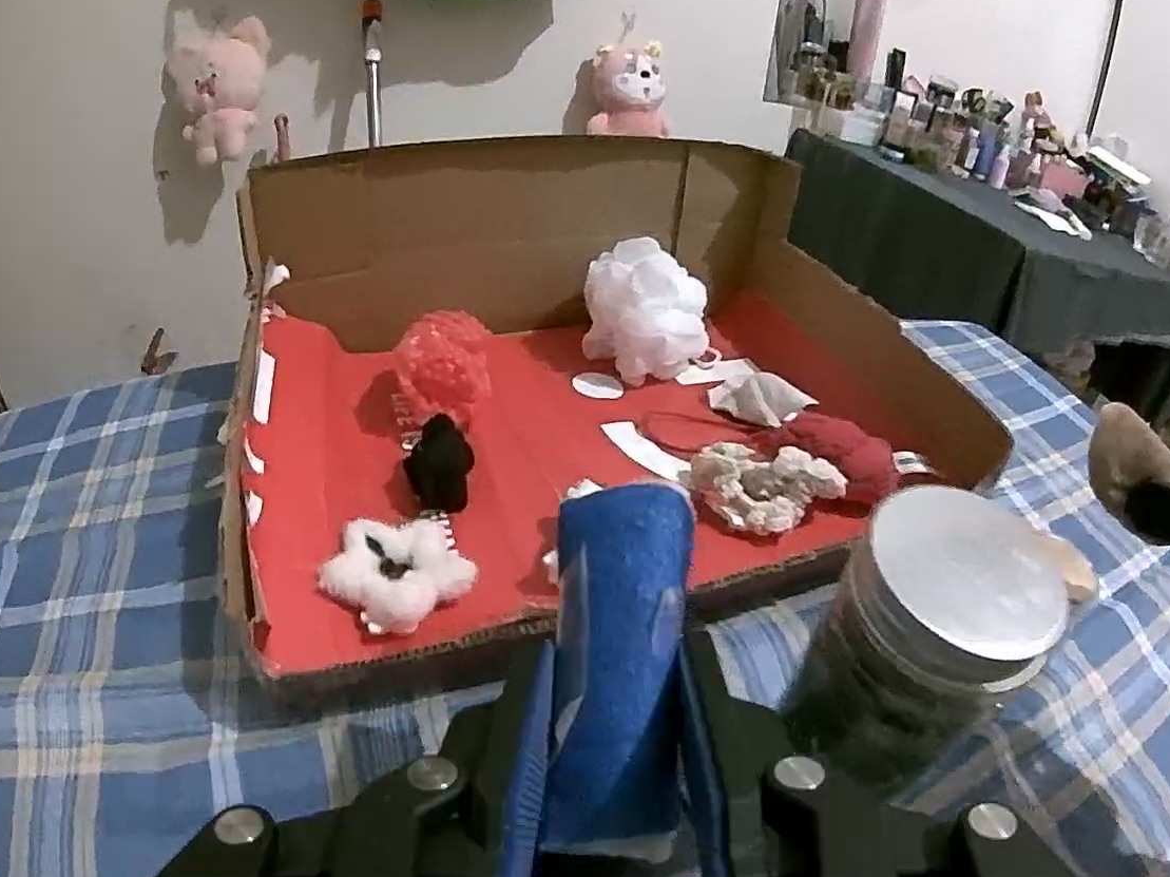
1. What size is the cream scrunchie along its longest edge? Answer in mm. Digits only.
79
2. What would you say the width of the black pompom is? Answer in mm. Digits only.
33
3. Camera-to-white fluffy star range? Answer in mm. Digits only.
258
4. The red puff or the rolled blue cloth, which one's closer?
rolled blue cloth
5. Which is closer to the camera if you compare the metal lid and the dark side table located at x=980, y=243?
metal lid
